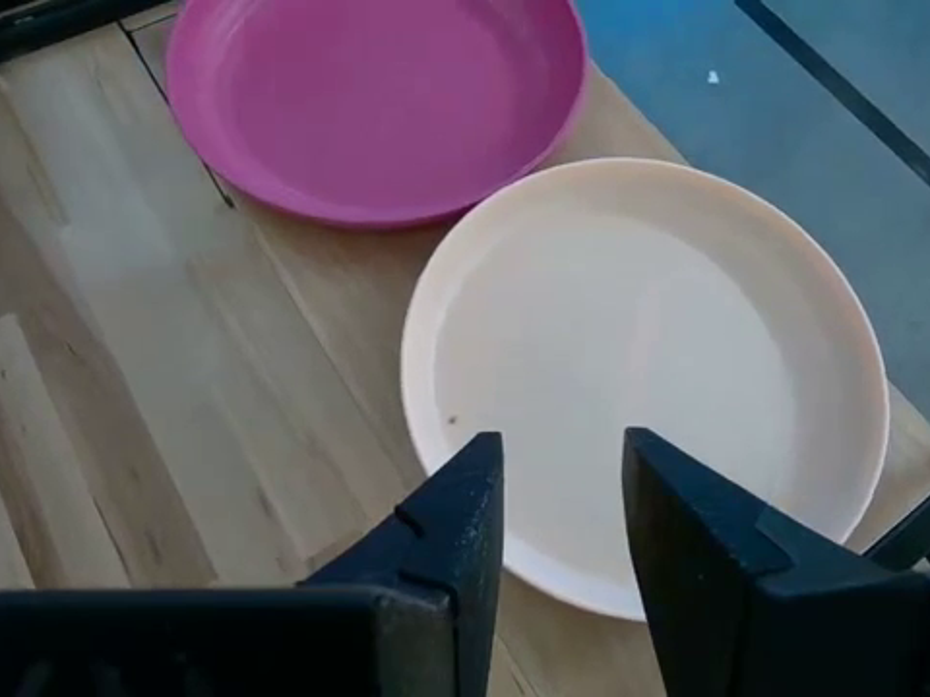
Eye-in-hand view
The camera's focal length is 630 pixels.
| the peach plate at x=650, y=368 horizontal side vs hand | right |
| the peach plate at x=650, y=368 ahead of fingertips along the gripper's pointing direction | 15.2 centimetres |
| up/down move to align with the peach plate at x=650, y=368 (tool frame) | down: 4.5 centimetres |
